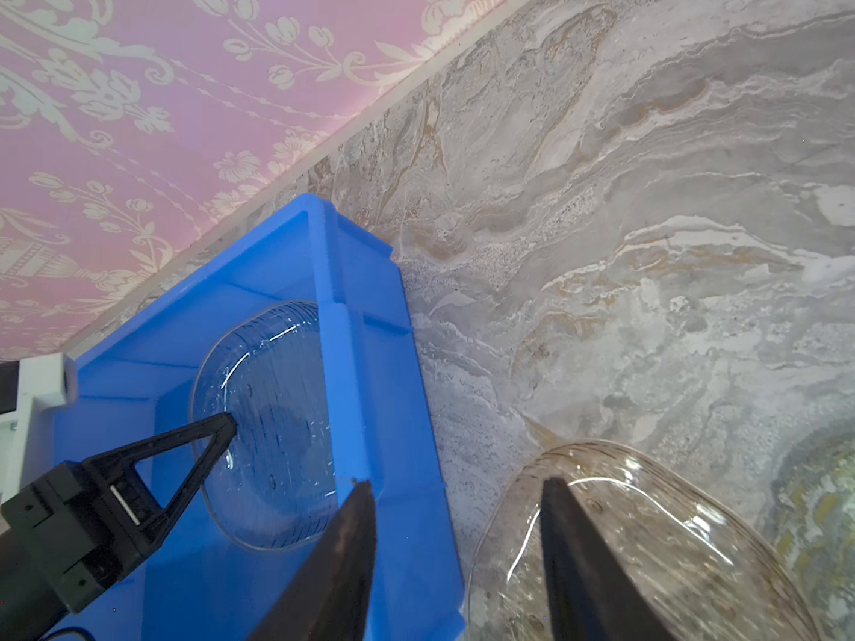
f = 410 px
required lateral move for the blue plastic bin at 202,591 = left
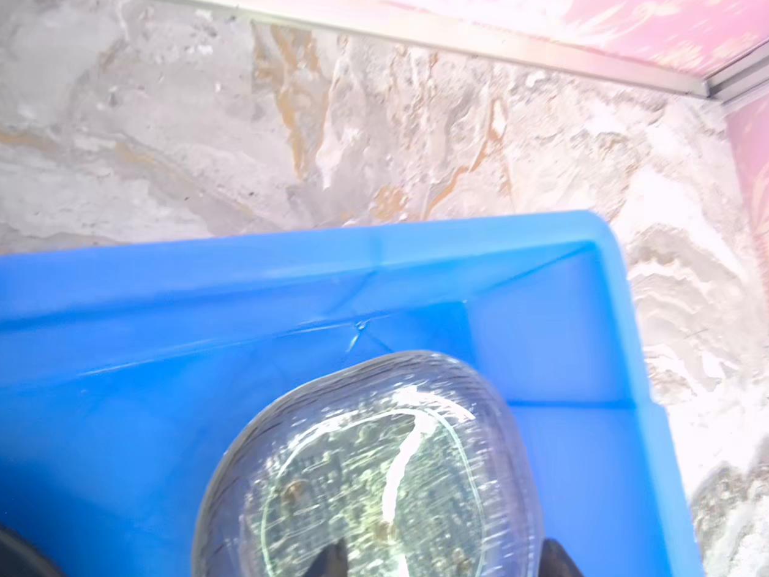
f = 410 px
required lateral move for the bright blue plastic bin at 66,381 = left
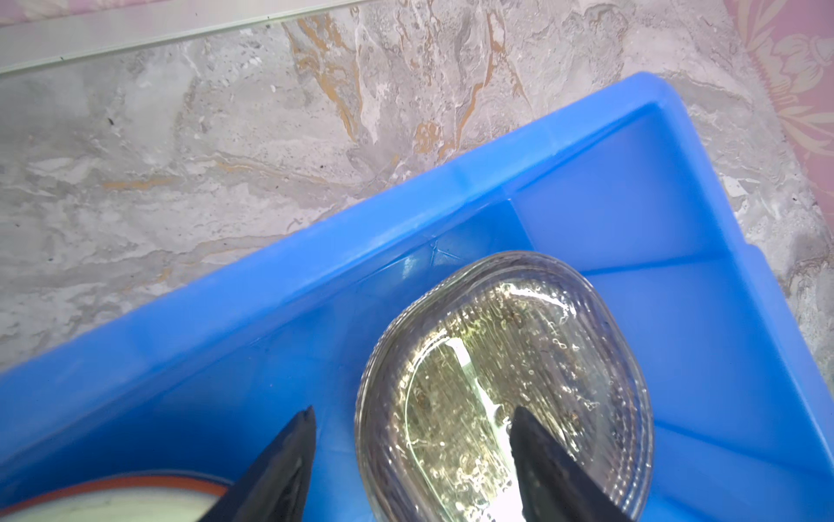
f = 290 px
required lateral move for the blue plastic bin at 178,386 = left
